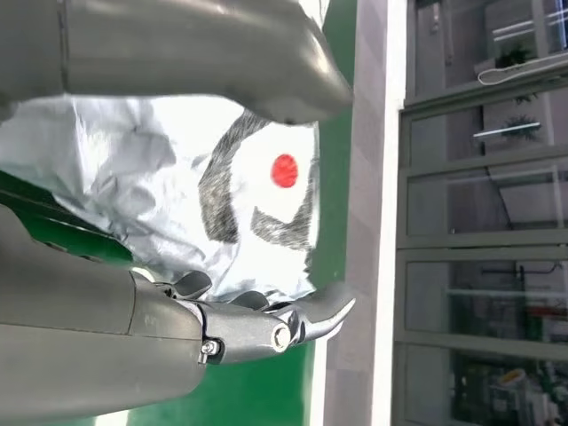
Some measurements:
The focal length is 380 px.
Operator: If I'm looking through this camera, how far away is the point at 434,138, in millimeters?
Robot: 2707 millimeters
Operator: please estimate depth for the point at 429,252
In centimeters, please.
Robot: 250.2 centimeters
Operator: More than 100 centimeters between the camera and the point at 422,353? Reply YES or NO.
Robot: YES
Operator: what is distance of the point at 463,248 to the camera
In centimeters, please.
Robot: 243.3 centimeters
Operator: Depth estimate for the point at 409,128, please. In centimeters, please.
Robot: 277.9 centimeters
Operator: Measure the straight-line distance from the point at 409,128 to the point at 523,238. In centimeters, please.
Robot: 100.5 centimeters
